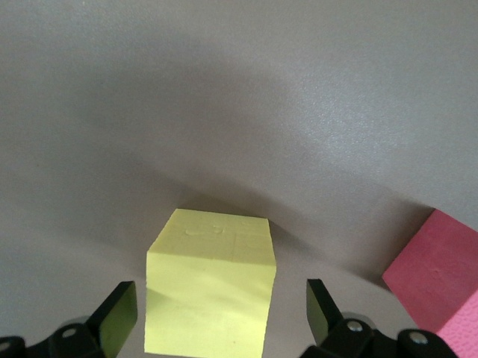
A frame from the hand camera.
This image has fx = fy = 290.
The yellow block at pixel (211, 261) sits 33 mm from the gripper's fingertips.
